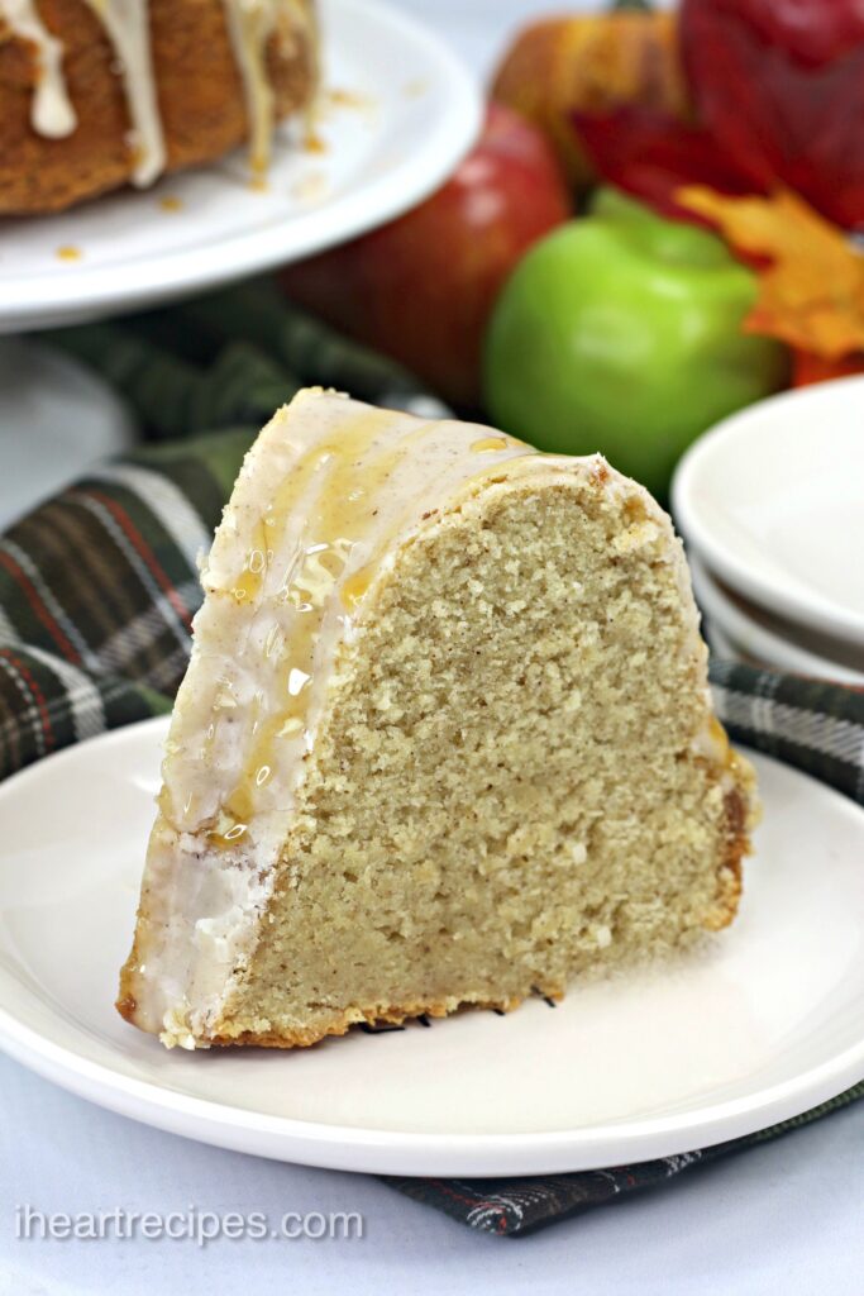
How much more distant from the viewpoint is the red autumn leaf at pixel (657, 157) than the bundt cake at pixel (429, 738) in meters? Number only.

0.197

Is the spot at pixel (598, 727) further back in the scene than the red apple? (yes/no)

no

Tell me the distance from the viewpoint to the spot at pixel (302, 361). Use meters. Number only.

0.548

Along the optical axis, what's the offset from the spot at pixel (239, 992) to the spot at pixel (200, 218) in meters? Number only.

0.134

